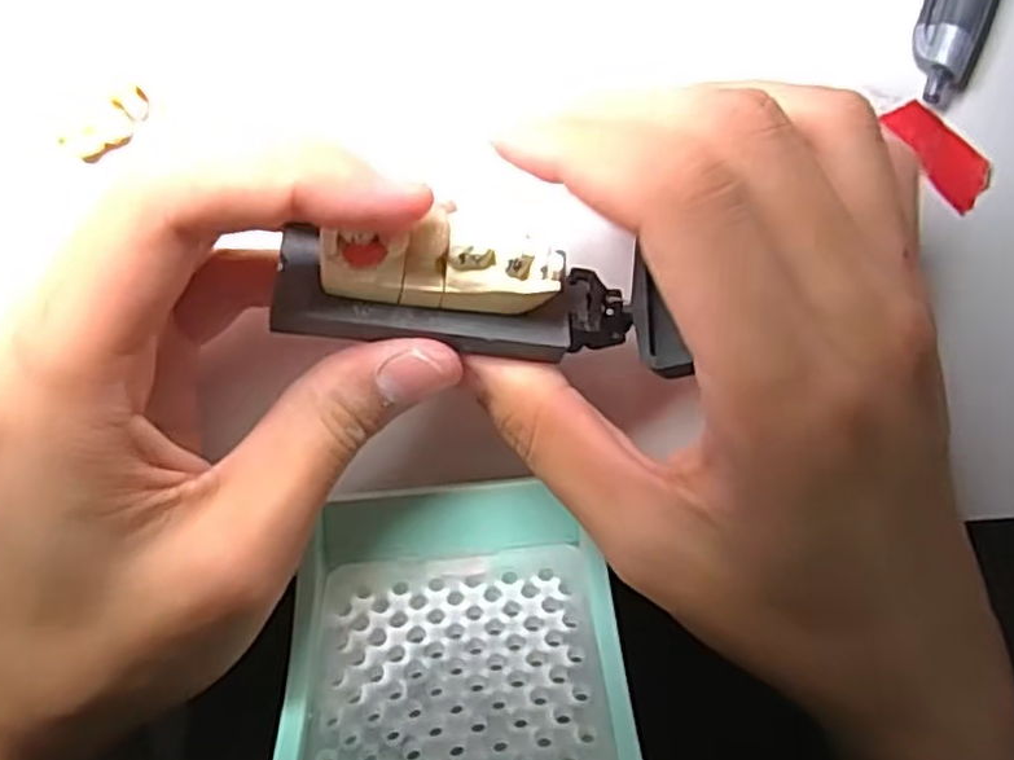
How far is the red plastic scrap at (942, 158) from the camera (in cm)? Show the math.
Endpoints: (888, 110), (978, 200)
True span ≈ 3.5 cm
Span in the image = √((978 - 888)² + (200 - 110)²) = 127 px
Focal length ≈ 820 px
Depth = focal length × true span / span in the image = 820 × 3.5 / 127 = 22.6 cm
